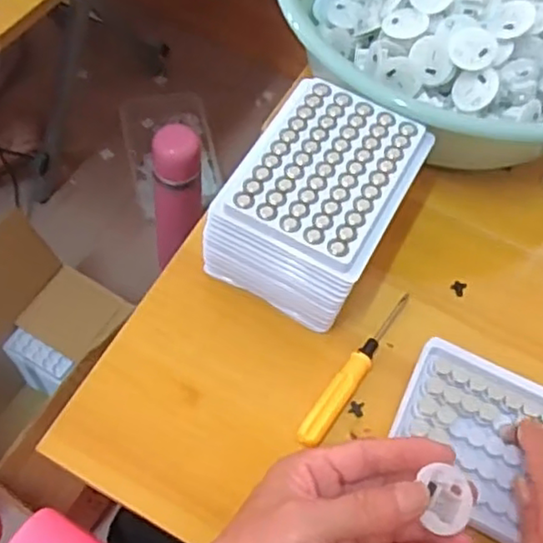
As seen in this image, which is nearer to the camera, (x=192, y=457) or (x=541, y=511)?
(x=541, y=511)

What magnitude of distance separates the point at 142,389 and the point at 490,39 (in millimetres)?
332

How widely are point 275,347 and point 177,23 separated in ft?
2.574

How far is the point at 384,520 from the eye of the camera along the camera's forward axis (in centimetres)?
30.6

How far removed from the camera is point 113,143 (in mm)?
1046

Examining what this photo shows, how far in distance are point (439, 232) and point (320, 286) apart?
0.474ft

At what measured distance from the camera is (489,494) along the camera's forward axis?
15.08 inches

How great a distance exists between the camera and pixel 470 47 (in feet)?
1.488

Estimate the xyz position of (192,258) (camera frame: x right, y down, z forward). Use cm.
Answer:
(-5.7, -0.9, 46.1)

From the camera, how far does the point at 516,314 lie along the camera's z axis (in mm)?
468

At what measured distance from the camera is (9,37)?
1.805ft

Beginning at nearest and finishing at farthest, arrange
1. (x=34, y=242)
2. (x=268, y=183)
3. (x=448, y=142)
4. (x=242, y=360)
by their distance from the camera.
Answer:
1. (x=268, y=183)
2. (x=242, y=360)
3. (x=448, y=142)
4. (x=34, y=242)

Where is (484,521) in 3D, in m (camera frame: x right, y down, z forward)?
(0.121, 0.143, 0.375)

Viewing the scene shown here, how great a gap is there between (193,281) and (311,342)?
0.306ft

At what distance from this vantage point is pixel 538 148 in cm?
50.0

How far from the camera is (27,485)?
2.096 ft

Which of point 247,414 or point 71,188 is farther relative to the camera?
point 71,188

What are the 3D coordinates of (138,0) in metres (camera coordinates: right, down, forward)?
(-0.207, -0.417, 1.003)

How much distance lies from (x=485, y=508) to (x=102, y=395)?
23.9 cm

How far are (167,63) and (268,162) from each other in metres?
0.772

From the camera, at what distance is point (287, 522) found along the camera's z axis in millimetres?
303

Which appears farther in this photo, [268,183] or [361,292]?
[361,292]

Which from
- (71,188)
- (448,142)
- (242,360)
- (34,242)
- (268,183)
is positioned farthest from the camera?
(71,188)
